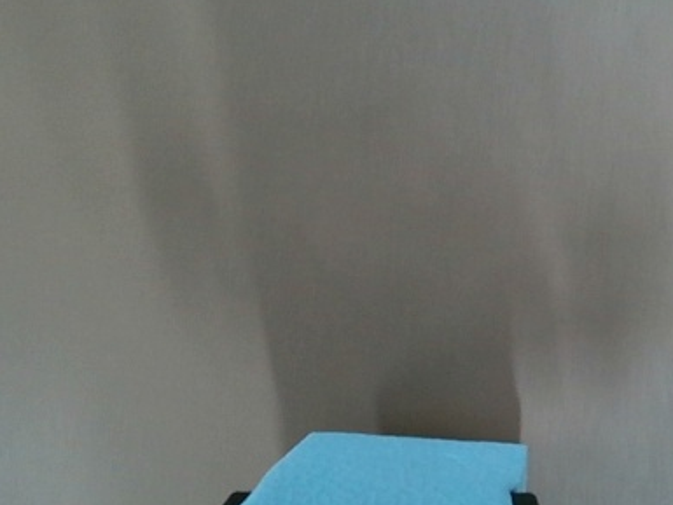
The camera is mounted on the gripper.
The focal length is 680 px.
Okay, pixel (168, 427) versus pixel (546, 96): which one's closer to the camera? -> pixel (546, 96)
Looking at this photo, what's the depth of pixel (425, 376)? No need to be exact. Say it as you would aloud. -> nineteen centimetres
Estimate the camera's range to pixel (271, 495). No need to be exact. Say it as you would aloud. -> fourteen centimetres
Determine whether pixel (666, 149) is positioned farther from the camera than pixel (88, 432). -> no
